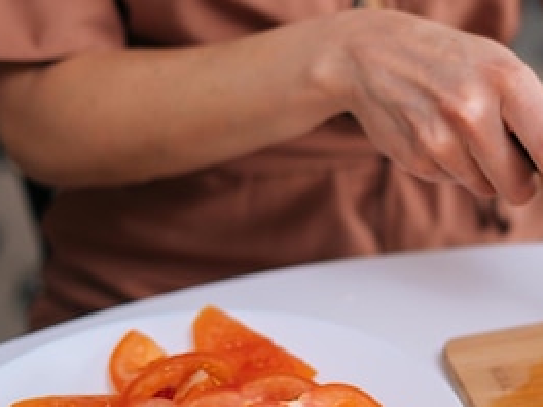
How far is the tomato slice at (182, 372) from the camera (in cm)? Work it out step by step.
Endpoints: (121, 393), (233, 365)
Actual size ≈ 7.5 cm
Size in the image = √((233 - 121)² + (393 - 365)²) = 115 px
Focal length ≈ 1540 px
Depth = focal length × actual size / size in the image = 1540 × 7.5 / 115 = 100.4 cm
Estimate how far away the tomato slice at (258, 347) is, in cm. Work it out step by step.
Endpoints: (199, 310), (310, 380)
Actual size ≈ 9.2 cm
Size in the image = √((310 - 199)² + (380 - 310)²) = 131 px
Depth = focal length × actual size / size in the image = 1540 × 9.2 / 131 = 108.2 cm
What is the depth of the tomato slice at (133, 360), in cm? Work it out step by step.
Endpoints: (112, 388), (162, 347)
Actual size ≈ 4.5 cm
Size in the image = √((162 - 112)² + (388 - 347)²) = 65 px
Depth = focal length × actual size / size in the image = 1540 × 4.5 / 65 = 106.6 cm
